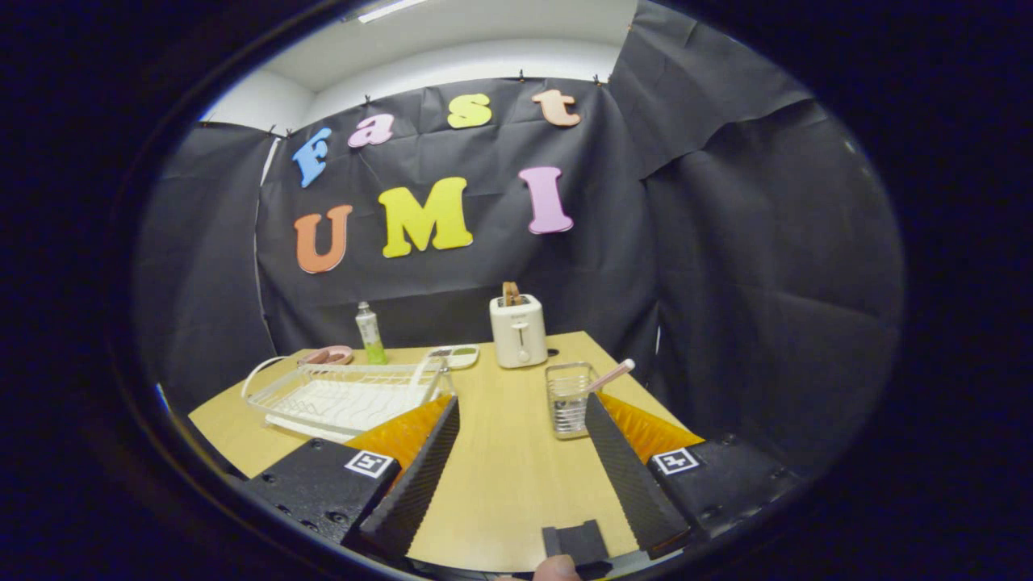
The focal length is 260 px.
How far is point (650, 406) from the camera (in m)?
0.348
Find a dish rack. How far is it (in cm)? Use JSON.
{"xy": [328, 402], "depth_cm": 38.2}
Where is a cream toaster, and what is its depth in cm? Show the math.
Position in the image: (518, 323)
Endpoints: (493, 334), (544, 327)
Span in pixels = √((544 − 493)² + (334 − 327)²) = 51 px
True span ≈ 11.7 cm
Distance from the camera = focal length × true span ÷ span in pixels = 260 × 11.7 ÷ 51 = 59.6 cm
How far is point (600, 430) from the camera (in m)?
0.110
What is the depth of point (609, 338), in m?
0.954
